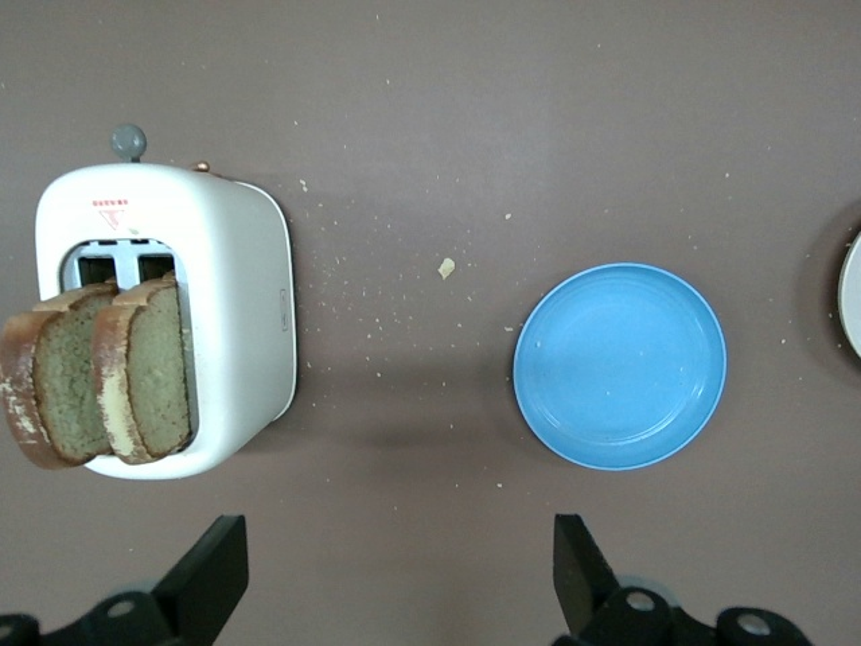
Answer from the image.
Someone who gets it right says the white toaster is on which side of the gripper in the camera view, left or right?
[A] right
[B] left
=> B
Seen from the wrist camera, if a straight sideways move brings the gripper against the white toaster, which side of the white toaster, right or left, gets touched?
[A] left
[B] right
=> B
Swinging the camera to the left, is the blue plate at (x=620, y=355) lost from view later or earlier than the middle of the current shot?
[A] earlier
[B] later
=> A
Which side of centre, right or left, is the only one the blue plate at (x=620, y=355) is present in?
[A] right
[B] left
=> A
